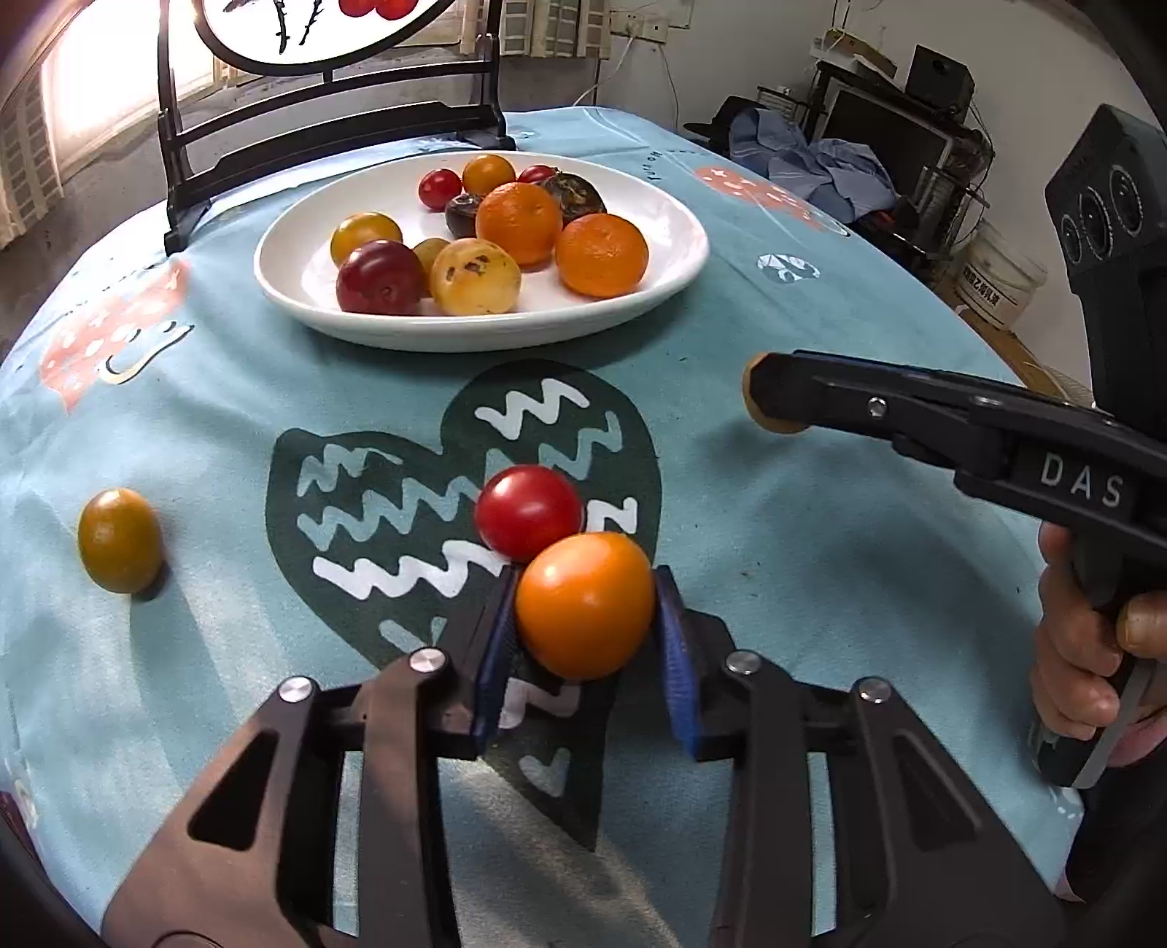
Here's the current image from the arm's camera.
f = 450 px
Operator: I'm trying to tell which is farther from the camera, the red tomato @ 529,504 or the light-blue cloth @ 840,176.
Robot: The light-blue cloth, it's more distant.
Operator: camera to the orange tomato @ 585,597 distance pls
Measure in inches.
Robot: 3.8 in or so.
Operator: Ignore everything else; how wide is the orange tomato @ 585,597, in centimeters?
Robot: 3.4 cm, roughly.
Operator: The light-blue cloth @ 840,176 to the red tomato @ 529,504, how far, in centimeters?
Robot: 117.7 cm
